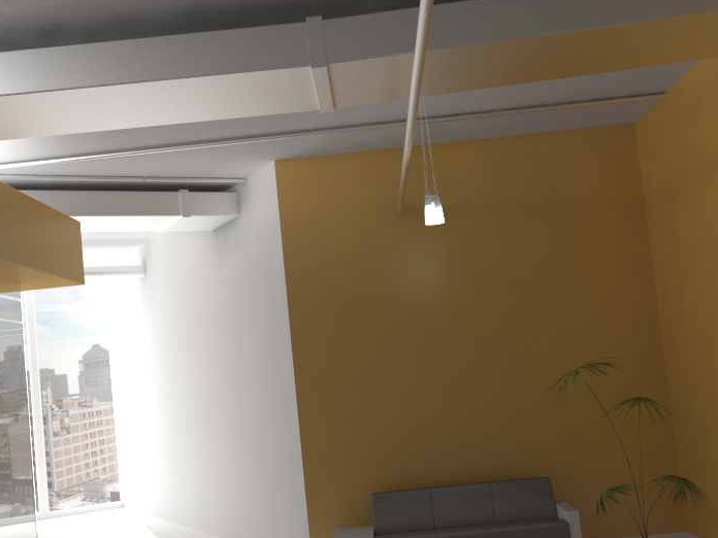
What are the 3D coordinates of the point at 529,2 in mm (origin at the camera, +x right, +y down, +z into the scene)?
(1090, -1702, 5935)

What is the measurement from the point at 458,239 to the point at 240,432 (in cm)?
377

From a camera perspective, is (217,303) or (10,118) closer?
(10,118)

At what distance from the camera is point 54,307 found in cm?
1676

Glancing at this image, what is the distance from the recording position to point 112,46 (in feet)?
19.6

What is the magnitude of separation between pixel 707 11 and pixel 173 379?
32.7 feet

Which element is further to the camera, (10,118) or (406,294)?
(406,294)

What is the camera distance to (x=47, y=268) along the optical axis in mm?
8849

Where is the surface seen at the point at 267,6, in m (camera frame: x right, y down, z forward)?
(-0.61, -1.74, 6.14)

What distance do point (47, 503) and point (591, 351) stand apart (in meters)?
10.7

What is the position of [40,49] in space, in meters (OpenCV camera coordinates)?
(-2.07, -1.42, 5.97)

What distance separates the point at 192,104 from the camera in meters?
6.49

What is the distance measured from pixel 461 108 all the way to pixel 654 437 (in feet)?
13.5

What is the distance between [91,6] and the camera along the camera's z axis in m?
5.85

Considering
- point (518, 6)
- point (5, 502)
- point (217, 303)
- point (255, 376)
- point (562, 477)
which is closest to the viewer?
point (518, 6)

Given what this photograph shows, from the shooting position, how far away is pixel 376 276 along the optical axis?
1015 cm

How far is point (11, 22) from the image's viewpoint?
5950 mm

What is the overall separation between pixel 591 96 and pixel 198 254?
5941mm

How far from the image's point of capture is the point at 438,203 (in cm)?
807

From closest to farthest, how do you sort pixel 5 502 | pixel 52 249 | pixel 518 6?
pixel 518 6 < pixel 5 502 < pixel 52 249

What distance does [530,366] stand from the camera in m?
10.0

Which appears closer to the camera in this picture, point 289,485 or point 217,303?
point 289,485

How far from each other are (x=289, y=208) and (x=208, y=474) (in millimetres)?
4448
